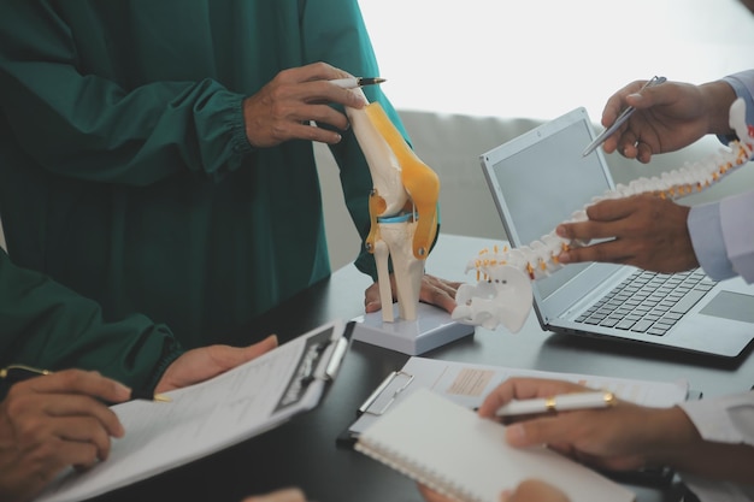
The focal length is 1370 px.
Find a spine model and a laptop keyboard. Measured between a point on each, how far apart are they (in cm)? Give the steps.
Spine model: pixel (542, 253), depth: about 125.1 cm
Laptop keyboard: pixel (649, 301), depth: about 146.8 cm
Gap in the image plane: about 15.1 cm
Depth gap = 146.8 - 125.1 = 21.7 cm
Straight-line distance = sqrt(gap in the image plane^2 + depth gap^2) = sqrt(15.1^2 + 21.7^2) = 26.4 cm
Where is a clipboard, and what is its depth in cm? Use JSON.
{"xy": [488, 378], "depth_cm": 127.5}
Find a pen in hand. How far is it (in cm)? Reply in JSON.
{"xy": [557, 403], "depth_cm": 110.1}
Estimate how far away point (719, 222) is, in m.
1.178
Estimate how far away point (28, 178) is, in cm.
147.8
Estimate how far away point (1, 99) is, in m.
1.421
